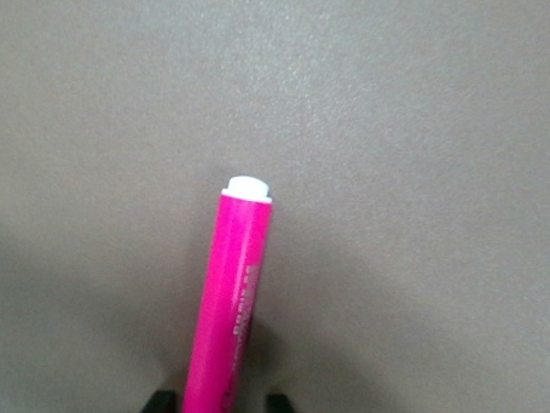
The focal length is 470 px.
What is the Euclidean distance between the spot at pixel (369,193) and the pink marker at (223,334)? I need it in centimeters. 6.1 centimeters.
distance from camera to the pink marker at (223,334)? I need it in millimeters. 132 millimeters.
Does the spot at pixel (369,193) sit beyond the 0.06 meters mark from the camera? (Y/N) Y.
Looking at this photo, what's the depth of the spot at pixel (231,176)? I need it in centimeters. 14.4 centimeters.
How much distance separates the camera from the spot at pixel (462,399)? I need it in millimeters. 148 millimeters.
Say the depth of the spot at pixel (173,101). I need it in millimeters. 143 millimeters.
